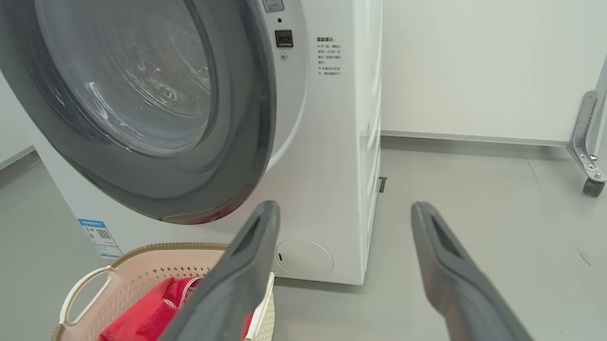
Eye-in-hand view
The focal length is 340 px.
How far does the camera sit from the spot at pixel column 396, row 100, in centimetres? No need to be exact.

99

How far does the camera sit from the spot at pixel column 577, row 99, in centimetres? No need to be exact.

83

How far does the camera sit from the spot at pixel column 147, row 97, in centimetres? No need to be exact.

54

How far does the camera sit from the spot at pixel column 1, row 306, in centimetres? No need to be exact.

70

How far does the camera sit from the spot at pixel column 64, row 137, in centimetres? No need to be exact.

54

